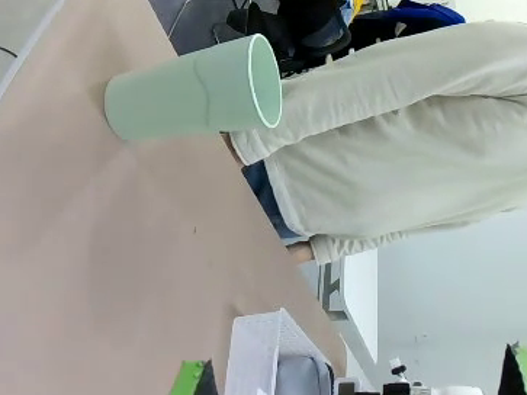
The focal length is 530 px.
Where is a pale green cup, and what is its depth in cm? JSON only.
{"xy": [221, 87], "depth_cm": 43.3}
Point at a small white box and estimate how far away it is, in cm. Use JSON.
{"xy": [263, 336], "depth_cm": 69.9}
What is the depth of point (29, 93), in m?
0.38
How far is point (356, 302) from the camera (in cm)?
171.5
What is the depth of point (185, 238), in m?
0.61
